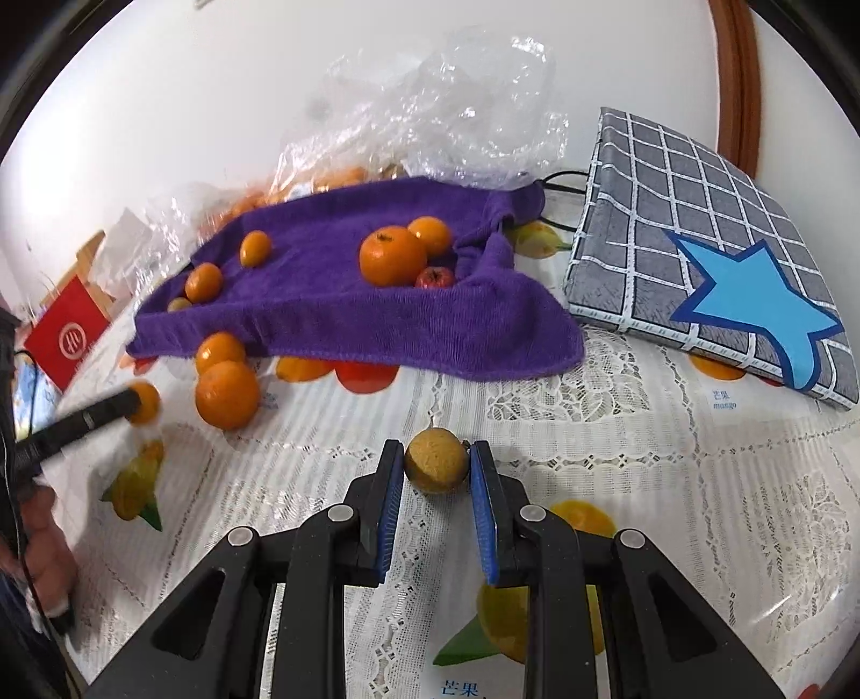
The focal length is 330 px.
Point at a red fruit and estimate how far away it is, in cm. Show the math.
Position in the image: (434, 277)
Endpoints: (417, 277), (454, 277)
Size in the image = 454 - 417 = 37 px
Physical size ≈ 2.1 cm
Distance = focal length × physical size / size in the image = 330 × 2.1 / 37 = 18.7 cm
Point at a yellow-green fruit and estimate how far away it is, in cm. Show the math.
Position in the image: (437, 459)
Endpoints: (412, 439), (458, 484)
Size in the image = √((458 - 412)² + (484 - 439)²) = 64 px
Physical size ≈ 2.3 cm
Distance = focal length × physical size / size in the image = 330 × 2.3 / 64 = 11.9 cm
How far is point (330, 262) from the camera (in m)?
0.257
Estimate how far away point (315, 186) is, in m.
0.366
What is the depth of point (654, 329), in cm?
14.4
